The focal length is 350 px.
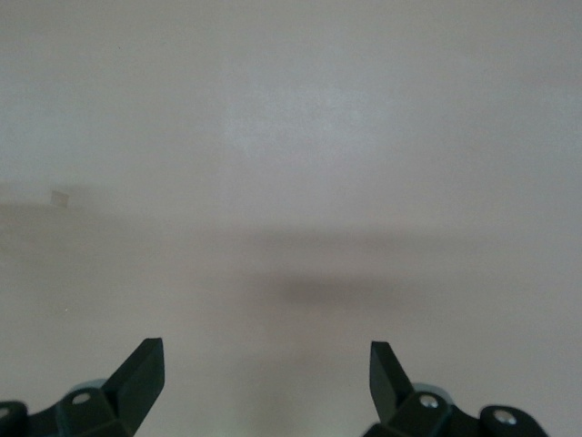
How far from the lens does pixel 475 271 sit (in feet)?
1.769

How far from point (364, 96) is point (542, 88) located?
24.9cm

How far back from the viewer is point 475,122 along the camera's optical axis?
50.6cm

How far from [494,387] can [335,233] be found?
36.2 cm

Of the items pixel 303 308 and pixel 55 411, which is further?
pixel 303 308

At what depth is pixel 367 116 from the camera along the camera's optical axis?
1.698 ft

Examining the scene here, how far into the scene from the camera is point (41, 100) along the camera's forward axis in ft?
1.821

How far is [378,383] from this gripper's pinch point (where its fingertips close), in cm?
5.2

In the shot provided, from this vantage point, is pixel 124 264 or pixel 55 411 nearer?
pixel 55 411

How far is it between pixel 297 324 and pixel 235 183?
25.0 cm

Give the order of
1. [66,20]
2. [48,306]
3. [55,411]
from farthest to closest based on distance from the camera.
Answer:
[48,306], [66,20], [55,411]

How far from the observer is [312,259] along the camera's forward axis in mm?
558

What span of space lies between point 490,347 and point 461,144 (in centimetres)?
32.4

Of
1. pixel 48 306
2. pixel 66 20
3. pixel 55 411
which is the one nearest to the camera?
pixel 55 411

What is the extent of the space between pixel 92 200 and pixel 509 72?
0.665 m

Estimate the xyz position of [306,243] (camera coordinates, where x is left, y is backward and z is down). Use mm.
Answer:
(-21, -555, 37)

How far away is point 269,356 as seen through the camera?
1.936ft

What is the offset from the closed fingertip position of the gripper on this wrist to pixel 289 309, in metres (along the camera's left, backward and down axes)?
(-0.005, -0.411, 0.087)

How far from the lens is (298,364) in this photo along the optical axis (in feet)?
1.929

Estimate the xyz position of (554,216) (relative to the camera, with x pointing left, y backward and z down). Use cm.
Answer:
(-38.7, -51.7, -0.6)

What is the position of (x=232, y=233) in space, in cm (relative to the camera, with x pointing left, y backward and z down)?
(9.7, -56.2, 2.2)

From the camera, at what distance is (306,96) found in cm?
52.0

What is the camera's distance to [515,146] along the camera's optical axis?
50.6 centimetres

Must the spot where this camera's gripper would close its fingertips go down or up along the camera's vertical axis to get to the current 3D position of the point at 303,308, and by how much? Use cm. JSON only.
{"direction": "down", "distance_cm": 8.3}

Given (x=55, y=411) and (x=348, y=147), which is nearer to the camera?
(x=55, y=411)

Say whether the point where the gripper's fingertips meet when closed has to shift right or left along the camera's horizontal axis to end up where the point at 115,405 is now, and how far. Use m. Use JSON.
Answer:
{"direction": "left", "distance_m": 0.047}

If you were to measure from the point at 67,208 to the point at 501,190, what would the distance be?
687mm
